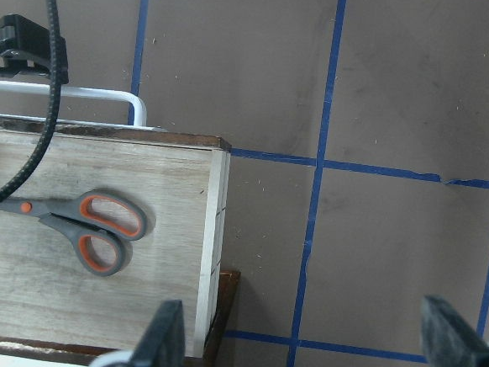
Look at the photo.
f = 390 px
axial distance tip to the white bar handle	20 cm
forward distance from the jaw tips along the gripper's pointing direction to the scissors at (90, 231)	21 cm
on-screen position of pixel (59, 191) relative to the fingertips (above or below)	above
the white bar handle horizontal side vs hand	left
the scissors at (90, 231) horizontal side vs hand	left
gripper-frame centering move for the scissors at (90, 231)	left 19 cm, down 3 cm
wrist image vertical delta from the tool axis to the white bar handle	up 9 cm
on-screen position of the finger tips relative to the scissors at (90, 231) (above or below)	below
